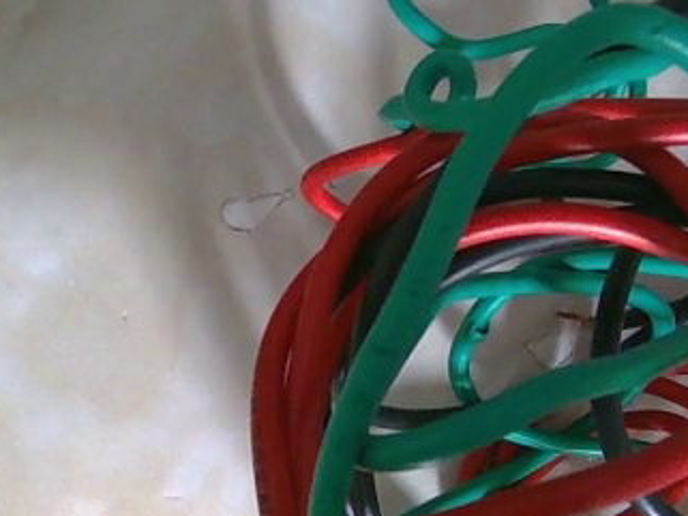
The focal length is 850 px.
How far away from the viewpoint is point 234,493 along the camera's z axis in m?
0.122

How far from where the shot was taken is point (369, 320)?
0.275 ft

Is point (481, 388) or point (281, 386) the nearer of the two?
point (281, 386)

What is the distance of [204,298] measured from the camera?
127 mm

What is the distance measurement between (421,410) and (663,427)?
41mm

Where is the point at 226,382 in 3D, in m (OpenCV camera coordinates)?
(-0.018, 0.019, 0.125)

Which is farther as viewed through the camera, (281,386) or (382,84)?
(382,84)

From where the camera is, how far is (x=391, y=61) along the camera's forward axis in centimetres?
14.4

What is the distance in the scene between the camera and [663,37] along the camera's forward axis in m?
0.071

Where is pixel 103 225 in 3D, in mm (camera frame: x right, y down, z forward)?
(-36, -5, 125)

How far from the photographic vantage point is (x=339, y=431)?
7.3 cm

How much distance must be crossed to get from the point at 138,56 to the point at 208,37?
0.012m

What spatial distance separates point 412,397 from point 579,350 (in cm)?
3.1

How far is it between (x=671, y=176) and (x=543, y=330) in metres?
0.060

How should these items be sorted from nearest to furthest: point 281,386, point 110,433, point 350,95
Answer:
point 281,386
point 110,433
point 350,95

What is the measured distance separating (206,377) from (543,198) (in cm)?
5.9

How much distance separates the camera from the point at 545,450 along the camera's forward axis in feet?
0.410

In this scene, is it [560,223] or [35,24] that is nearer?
[560,223]

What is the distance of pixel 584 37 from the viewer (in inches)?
2.87

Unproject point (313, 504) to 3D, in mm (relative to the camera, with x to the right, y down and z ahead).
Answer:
(-3, 22, 73)

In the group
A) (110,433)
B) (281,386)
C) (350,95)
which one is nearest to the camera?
(281,386)

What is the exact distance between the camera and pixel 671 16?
0.071 m

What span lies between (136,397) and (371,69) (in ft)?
0.217
